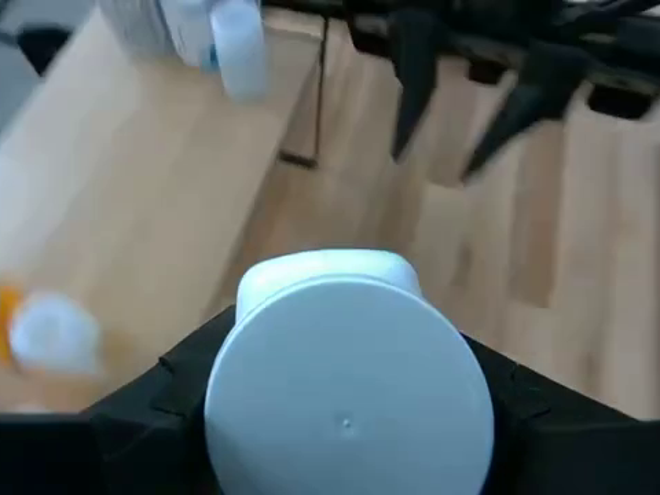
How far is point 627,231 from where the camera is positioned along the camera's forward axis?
465 millimetres

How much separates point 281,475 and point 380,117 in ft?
1.587

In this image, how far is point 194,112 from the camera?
31.7cm

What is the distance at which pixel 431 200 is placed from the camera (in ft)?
1.534

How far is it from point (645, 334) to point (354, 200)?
0.291m

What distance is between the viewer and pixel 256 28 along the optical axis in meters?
0.289

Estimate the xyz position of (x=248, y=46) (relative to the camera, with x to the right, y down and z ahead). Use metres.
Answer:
(-0.055, -0.135, 0.296)

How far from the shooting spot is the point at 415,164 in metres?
0.484

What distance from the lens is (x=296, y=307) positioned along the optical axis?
0.209 feet

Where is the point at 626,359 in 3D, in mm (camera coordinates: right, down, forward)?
(260, 99, 412)

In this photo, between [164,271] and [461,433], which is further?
[164,271]

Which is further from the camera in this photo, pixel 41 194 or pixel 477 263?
pixel 477 263

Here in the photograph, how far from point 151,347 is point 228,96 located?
0.615 ft

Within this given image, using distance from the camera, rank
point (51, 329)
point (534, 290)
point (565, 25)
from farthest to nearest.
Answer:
point (534, 290)
point (565, 25)
point (51, 329)

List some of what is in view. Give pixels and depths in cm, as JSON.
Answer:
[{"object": "shelf", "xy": [123, 206], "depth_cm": 28.4}, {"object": "held white cap", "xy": [349, 404], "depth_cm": 6.3}]

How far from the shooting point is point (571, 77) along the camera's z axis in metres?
0.270

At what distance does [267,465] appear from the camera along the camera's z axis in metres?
0.062

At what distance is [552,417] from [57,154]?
1.097 ft
